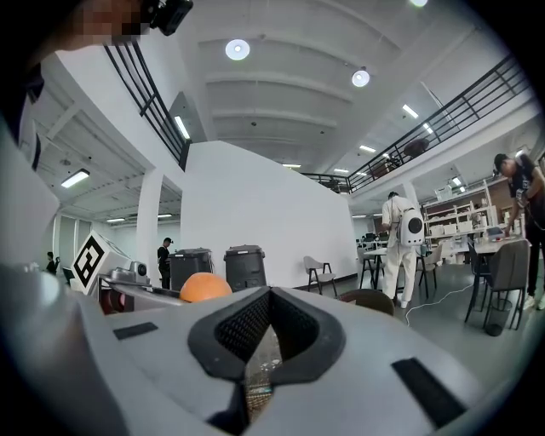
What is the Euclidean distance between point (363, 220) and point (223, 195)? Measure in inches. 323.0in
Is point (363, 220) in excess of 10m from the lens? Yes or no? no
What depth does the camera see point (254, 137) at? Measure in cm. 505.6cm
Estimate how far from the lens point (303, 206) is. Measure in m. 2.743m
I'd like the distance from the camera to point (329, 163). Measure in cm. 621.5cm
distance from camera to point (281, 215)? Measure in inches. 102.9in
